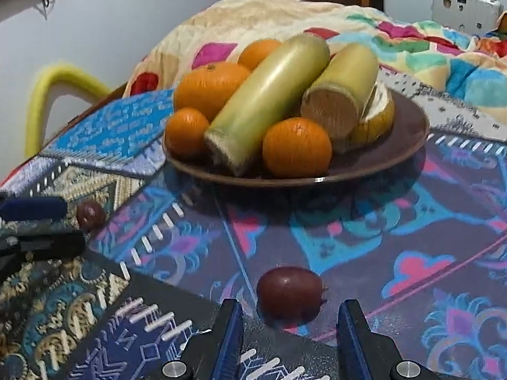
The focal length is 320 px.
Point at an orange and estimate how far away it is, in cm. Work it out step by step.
Location: (295, 146)
Edges: (262, 147), (331, 147)
Size in the image = 331 - 262 = 69 px
Real size ≈ 3.6 cm
Distance = focal length * real size / size in the image = 320 * 3.6 / 69 = 16.7 cm
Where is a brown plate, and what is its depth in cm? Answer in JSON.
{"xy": [406, 137], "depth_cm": 19.6}
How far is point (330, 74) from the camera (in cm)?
17.4
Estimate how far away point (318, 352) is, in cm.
11.6
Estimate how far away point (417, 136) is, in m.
0.186
